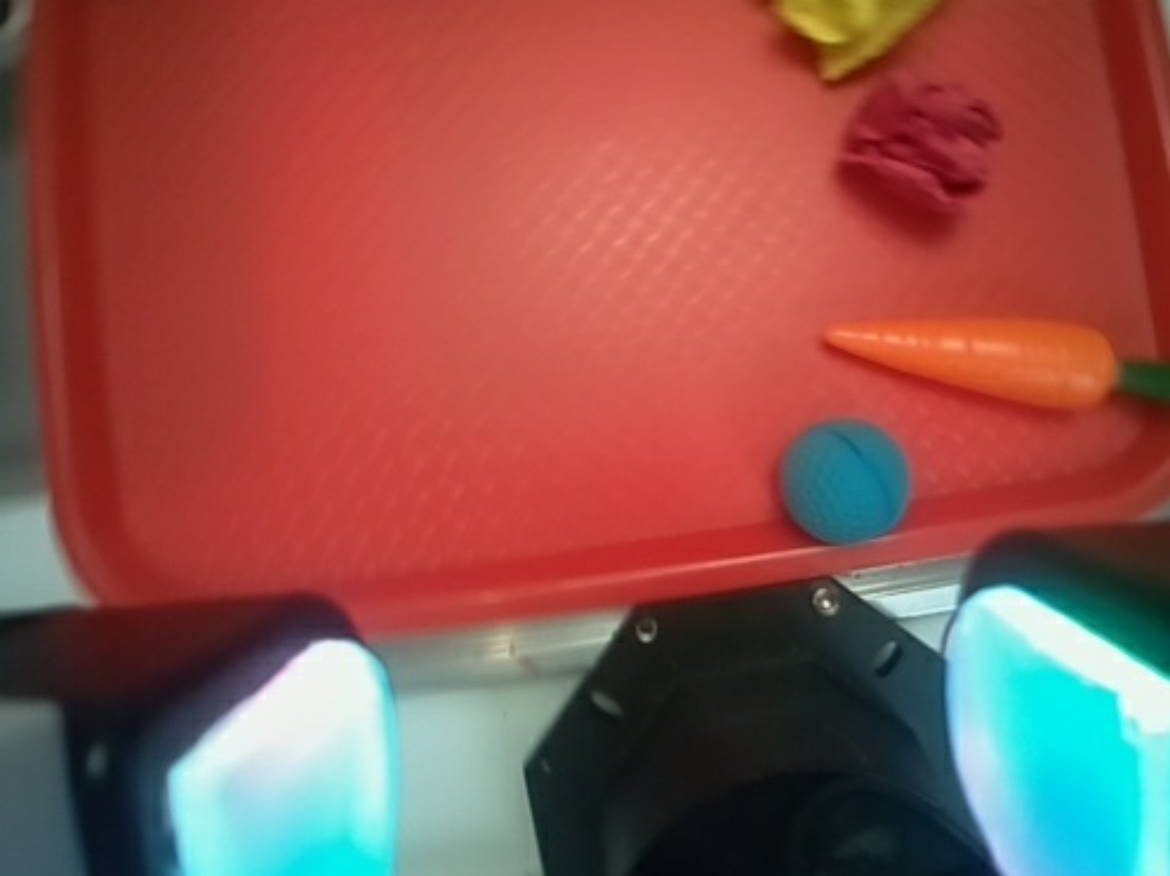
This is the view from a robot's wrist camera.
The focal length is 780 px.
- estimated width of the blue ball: 3.8 cm
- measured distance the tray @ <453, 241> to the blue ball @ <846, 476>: 15.2 cm
